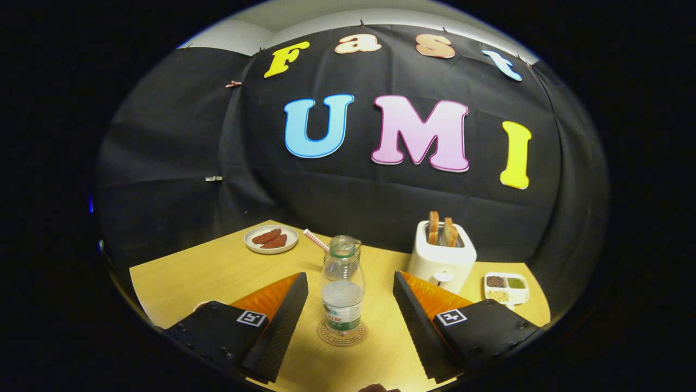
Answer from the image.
| the surface at <361, 236> / the surface at <421, 316> distance | 62 cm |
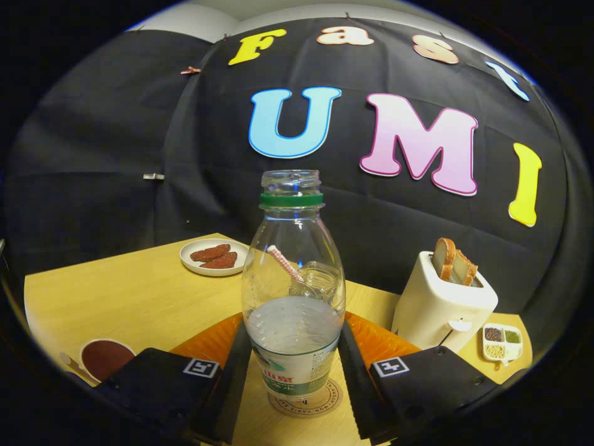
| the surface at <252, 107> / the surface at <283, 114> distance | 16 cm |
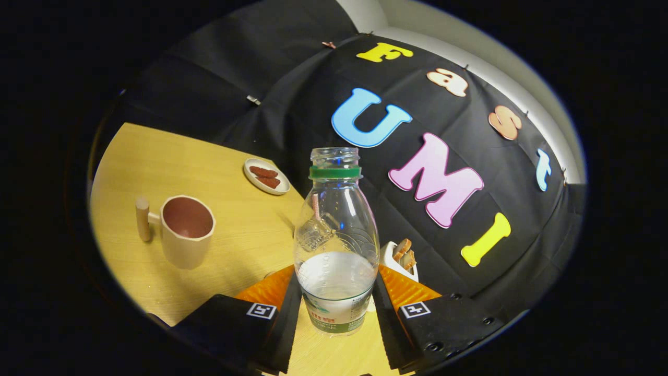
| the surface at <217, 122> / the surface at <456, 89> distance | 139 cm |
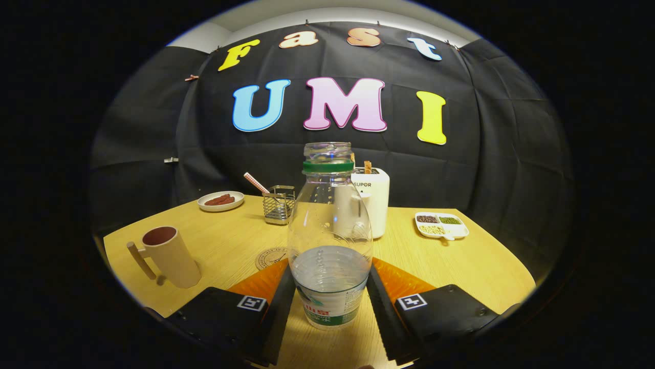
| the surface at <420, 284> / the surface at <396, 143> distance | 66 cm |
